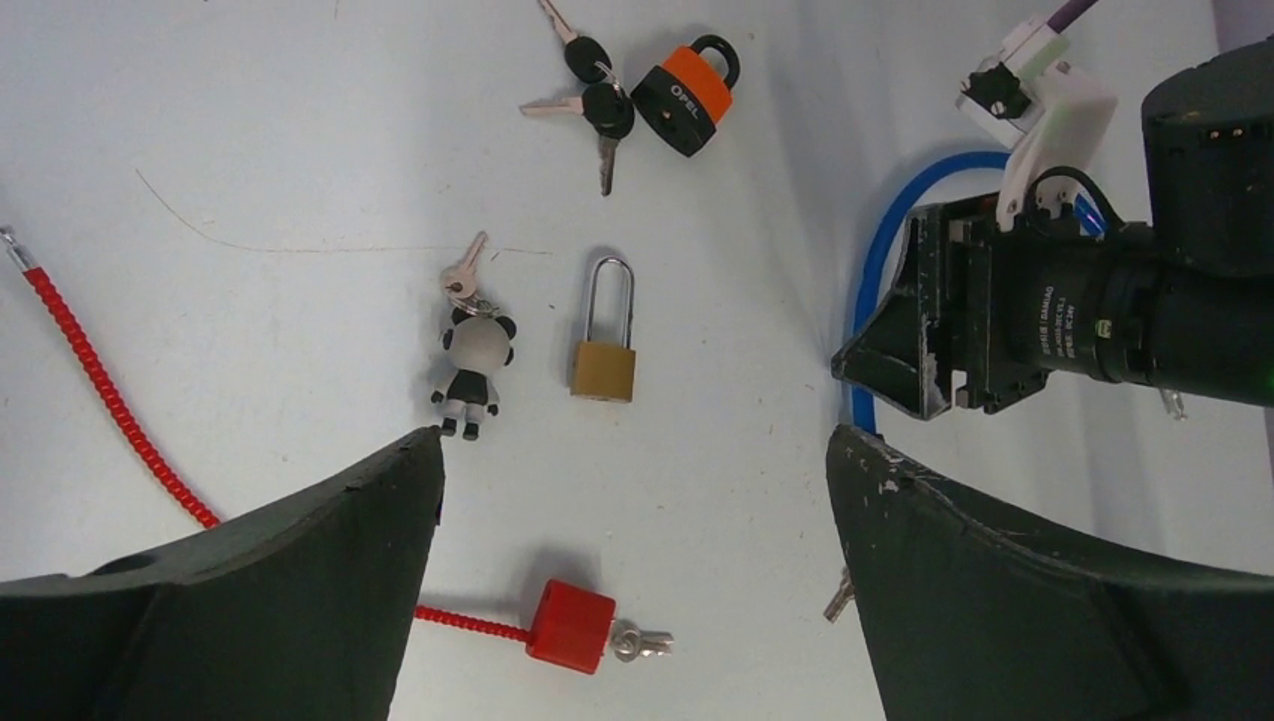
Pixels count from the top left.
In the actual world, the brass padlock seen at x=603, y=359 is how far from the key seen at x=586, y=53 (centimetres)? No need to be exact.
16 cm
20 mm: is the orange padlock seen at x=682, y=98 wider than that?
Yep
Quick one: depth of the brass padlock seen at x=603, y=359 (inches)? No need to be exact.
12 in
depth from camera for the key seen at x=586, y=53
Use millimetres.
326 mm
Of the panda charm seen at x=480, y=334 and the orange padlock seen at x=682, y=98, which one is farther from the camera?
The orange padlock
